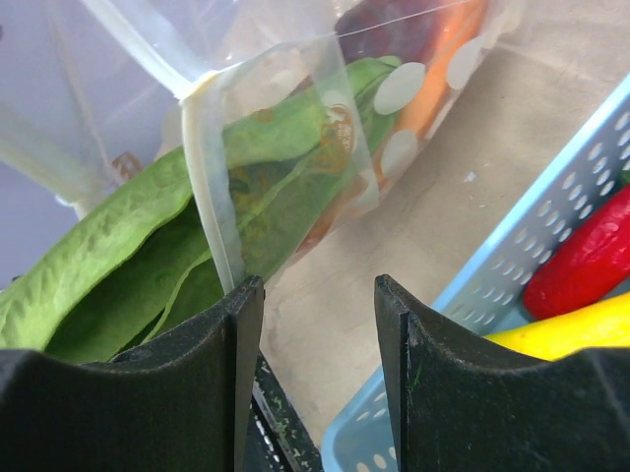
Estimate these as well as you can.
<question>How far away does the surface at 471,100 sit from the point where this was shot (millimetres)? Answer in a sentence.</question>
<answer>Seen from the camera, the surface at 471,100 lies at a depth of 272 millimeters.</answer>
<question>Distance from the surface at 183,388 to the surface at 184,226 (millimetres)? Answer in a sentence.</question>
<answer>Taking depth into account, the surface at 184,226 and the surface at 183,388 are 94 millimeters apart.</answer>
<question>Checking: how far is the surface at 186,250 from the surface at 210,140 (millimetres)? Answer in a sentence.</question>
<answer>The surface at 186,250 and the surface at 210,140 sit about 50 millimeters from each other.</answer>
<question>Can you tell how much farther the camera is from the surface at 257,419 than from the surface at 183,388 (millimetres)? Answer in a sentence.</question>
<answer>Relative to the camera, the surface at 257,419 is deeper than the surface at 183,388 by 271 millimeters.</answer>
